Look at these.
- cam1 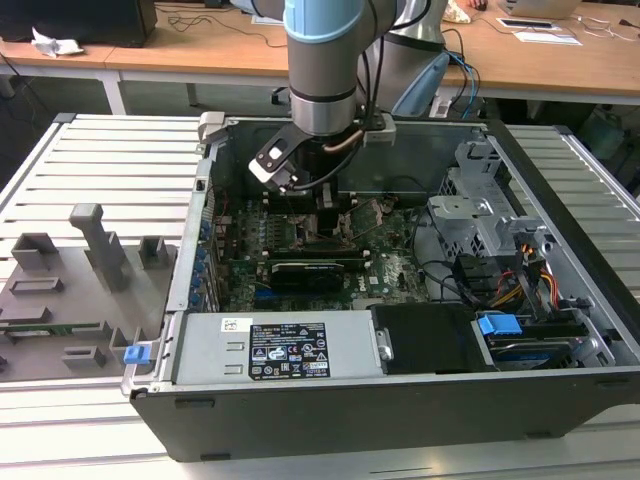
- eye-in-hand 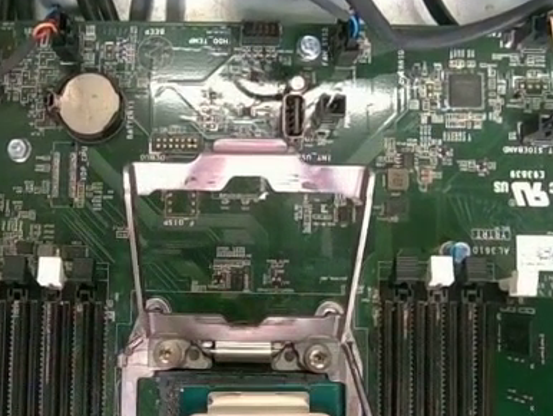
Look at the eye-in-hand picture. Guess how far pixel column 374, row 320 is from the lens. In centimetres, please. From where the picture was taken, pixel column 374, row 320 is about 18.2 cm away.
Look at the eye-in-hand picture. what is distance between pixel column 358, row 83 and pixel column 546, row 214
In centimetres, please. A straight line from pixel column 358, row 83 to pixel column 546, row 214 would be 7.4 cm long.
